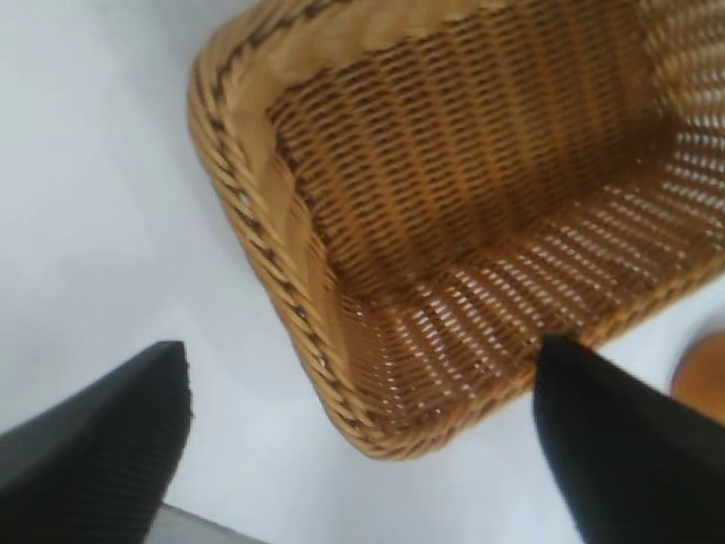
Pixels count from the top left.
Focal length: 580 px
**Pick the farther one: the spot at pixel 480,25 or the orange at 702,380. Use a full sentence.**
Of the spot at pixel 480,25 and the orange at 702,380, the one farther from the camera is the orange at 702,380.

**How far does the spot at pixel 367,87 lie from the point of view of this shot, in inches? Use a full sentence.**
The spot at pixel 367,87 lies at roughly 11.0 inches from the camera.

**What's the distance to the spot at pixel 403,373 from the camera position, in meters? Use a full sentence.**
Seen from the camera, the spot at pixel 403,373 lies at a depth of 0.276 meters.

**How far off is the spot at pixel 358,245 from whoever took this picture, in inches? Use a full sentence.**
Relative to the camera, the spot at pixel 358,245 sits at a depth of 11.8 inches.

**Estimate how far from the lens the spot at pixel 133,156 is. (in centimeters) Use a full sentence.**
The z-distance from the camera to the spot at pixel 133,156 is 27.2 centimeters.

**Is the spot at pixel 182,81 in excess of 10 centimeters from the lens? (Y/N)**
Y.

